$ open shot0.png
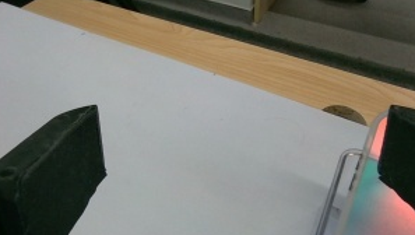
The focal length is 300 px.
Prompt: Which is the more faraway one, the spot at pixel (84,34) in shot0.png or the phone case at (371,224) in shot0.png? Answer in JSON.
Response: {"estimate": "spot at pixel (84,34) in shot0.png"}

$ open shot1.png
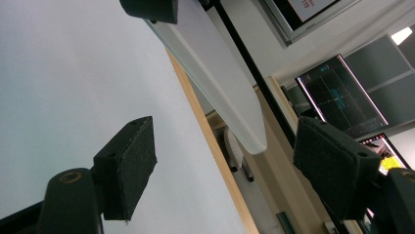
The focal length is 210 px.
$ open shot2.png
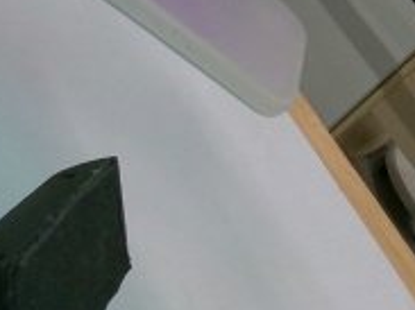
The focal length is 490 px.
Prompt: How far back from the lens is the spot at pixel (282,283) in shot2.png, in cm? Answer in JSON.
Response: {"estimate_cm": 31.9}

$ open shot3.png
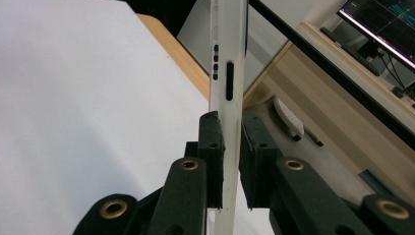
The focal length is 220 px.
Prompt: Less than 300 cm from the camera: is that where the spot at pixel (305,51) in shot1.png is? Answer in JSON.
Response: {"estimate": true}

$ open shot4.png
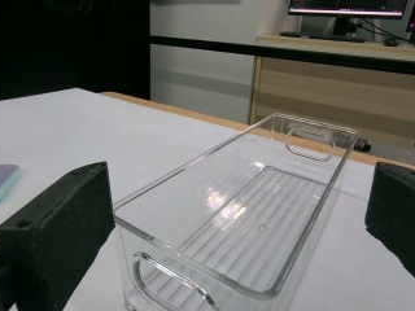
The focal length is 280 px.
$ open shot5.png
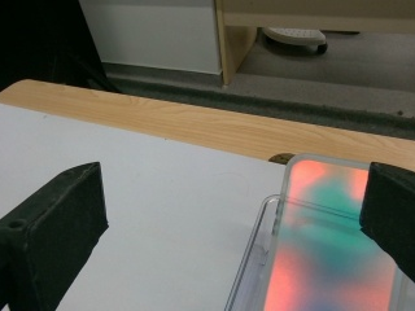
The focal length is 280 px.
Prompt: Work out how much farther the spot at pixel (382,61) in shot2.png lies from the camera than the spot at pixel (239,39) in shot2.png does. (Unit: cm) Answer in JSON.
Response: {"estimate_cm": 123.8}

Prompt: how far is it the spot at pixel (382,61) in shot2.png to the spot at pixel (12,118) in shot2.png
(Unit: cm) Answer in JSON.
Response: {"estimate_cm": 131.7}

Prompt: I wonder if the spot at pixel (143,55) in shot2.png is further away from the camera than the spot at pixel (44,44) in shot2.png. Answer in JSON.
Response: {"estimate": true}

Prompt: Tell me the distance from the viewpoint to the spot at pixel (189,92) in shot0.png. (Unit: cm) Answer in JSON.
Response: {"estimate_cm": 33.4}

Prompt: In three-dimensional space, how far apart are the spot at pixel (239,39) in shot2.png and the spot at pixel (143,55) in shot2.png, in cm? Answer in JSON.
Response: {"estimate_cm": 23.0}

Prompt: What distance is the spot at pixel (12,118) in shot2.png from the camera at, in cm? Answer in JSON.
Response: {"estimate_cm": 28.1}

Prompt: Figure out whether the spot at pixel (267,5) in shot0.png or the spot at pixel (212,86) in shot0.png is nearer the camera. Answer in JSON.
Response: {"estimate": "spot at pixel (212,86) in shot0.png"}

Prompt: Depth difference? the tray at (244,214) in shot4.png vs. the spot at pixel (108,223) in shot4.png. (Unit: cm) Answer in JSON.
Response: {"estimate_cm": 18.2}

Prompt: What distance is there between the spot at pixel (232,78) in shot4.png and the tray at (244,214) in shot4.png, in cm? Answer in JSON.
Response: {"estimate_cm": 138.1}

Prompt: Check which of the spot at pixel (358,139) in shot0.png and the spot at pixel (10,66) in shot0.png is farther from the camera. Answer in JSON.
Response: {"estimate": "spot at pixel (10,66) in shot0.png"}

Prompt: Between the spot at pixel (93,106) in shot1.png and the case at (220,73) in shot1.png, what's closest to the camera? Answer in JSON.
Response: {"estimate": "case at (220,73) in shot1.png"}

